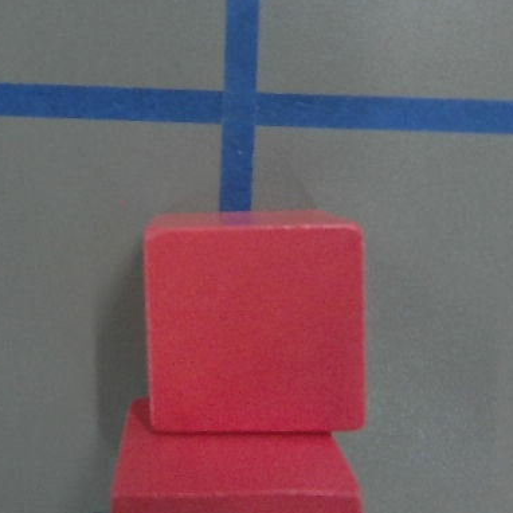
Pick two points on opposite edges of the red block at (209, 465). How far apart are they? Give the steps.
Actual span ≈ 5.1 cm
Edges: (117, 465), (348, 465)
Span in pixels = 348 − 117 = 231 px
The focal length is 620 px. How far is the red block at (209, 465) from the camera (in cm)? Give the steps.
Depth = focal length × actual span / span in pixels = 620 × 5.1 / 231 = 13.7 cm
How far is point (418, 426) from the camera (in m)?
0.20
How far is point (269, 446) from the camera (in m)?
0.14
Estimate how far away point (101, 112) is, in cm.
19.1
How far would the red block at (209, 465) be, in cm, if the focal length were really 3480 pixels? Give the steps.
Depth = focal length × actual span / span in pixels = 3480 × 5.1 / 231 = 76.8 cm
